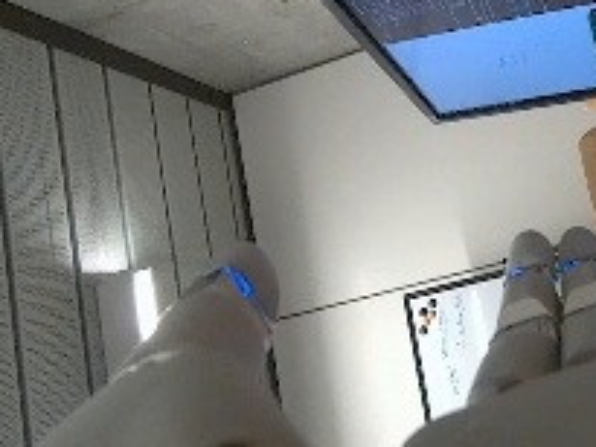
What distance separates pixel <268, 163> from the camera in centimeters? Digits only.
265
From where this photo was taken, how far away is pixel <292, 56> in centimeters? Digits only.
247
By what amount is pixel <312, 361> deeper than pixel <469, 323> in centimeters? Digits only.
49
